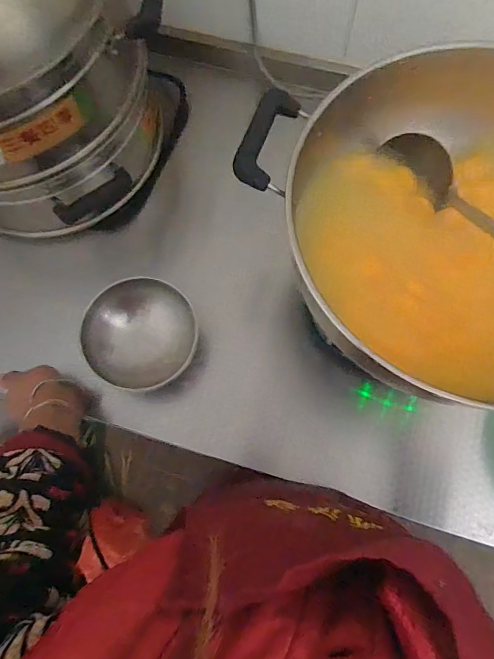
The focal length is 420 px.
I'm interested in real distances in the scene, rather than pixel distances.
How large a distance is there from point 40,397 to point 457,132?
22.95 inches

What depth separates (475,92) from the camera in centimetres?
46.4

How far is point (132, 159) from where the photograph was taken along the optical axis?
0.573 metres

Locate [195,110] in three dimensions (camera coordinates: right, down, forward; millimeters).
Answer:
(-84, -358, 688)

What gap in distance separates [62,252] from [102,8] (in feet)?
1.096

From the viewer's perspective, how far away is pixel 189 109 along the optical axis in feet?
2.225

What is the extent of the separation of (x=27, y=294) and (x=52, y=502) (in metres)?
0.390

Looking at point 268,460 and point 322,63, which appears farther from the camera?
point 268,460

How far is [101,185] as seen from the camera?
1.785 ft

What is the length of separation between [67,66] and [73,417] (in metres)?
0.379

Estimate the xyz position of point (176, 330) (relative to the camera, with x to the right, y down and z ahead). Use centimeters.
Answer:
(-9.0, 0.2, 53.8)

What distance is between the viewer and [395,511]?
75.3 centimetres

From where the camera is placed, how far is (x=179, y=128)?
67.4 centimetres

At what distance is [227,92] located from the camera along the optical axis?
0.728 m

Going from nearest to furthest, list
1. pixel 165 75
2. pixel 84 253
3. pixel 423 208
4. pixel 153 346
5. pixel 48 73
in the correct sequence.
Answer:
pixel 48 73
pixel 423 208
pixel 153 346
pixel 165 75
pixel 84 253

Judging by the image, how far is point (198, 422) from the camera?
0.772 meters

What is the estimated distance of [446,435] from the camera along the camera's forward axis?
73.2cm

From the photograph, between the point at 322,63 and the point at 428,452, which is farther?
the point at 428,452

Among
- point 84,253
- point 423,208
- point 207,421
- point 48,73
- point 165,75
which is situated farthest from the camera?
point 207,421

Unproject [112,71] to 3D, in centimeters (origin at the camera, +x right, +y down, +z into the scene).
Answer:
(-15.1, -29.1, 47.6)

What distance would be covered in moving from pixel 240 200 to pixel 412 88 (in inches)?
17.86

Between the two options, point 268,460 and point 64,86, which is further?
point 268,460

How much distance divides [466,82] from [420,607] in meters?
0.505
